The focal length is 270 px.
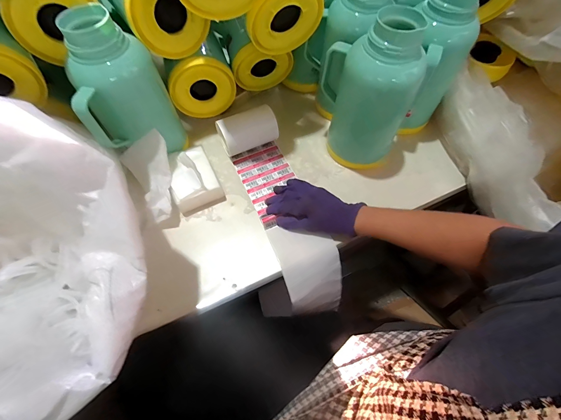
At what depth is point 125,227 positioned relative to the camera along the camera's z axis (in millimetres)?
302

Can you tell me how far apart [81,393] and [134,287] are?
0.340ft

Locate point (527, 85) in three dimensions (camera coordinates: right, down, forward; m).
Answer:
(0.586, -0.296, 0.652)

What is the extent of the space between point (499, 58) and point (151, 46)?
735 millimetres

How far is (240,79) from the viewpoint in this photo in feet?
1.946

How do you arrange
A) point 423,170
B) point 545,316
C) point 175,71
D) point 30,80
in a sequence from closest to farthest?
1. point 545,316
2. point 30,80
3. point 175,71
4. point 423,170

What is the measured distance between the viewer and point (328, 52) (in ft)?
1.549

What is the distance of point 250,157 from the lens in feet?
1.949

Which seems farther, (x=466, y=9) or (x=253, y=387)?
(x=253, y=387)

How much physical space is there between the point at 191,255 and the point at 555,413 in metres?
0.462

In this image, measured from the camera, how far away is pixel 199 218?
52.3cm

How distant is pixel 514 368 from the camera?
19.3 cm

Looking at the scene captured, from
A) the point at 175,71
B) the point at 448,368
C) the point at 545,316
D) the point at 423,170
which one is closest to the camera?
the point at 545,316

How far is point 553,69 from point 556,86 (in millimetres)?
44

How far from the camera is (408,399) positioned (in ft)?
0.807

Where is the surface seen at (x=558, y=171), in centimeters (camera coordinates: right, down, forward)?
(62.5, -8.7, 61.6)

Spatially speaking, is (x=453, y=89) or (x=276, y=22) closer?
(x=276, y=22)

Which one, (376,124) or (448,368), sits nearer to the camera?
(448,368)

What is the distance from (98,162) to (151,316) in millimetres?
262

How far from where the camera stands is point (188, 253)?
493mm

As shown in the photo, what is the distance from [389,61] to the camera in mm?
408

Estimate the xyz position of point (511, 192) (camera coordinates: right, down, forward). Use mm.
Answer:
(423, -31, 502)

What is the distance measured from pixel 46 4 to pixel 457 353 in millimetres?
679
